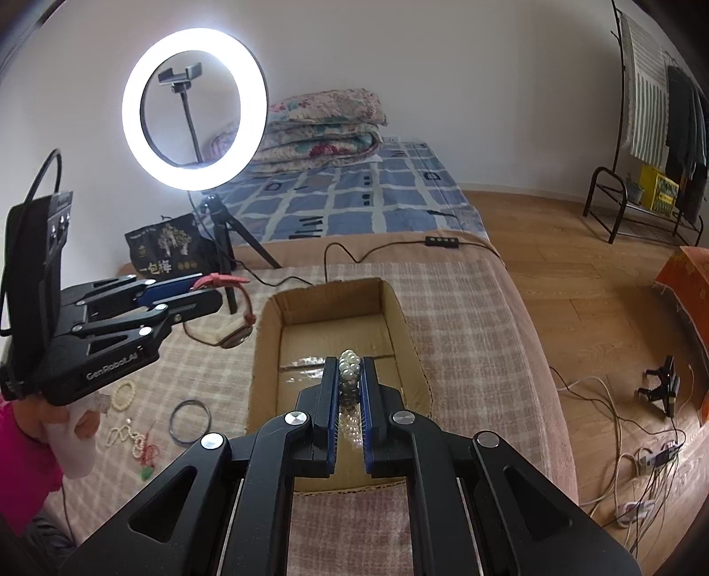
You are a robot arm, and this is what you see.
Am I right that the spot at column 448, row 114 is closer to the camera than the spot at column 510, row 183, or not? yes
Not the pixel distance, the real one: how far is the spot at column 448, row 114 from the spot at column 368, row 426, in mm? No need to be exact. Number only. 1616
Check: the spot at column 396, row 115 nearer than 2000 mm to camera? yes
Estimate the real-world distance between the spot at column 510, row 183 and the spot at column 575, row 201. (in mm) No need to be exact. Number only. 589
